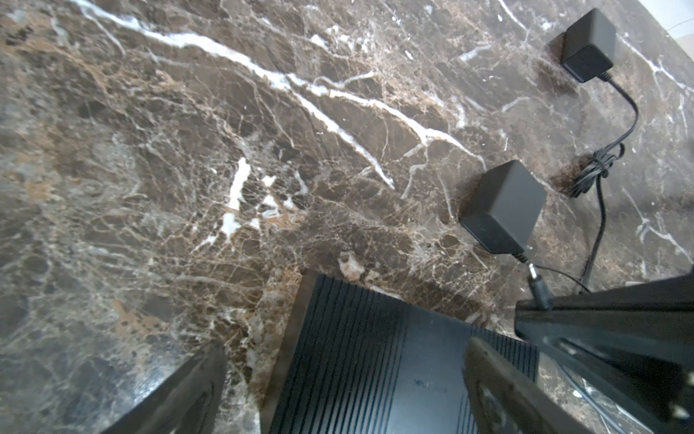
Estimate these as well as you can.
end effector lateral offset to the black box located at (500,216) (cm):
10 to the right
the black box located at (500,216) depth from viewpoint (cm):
15
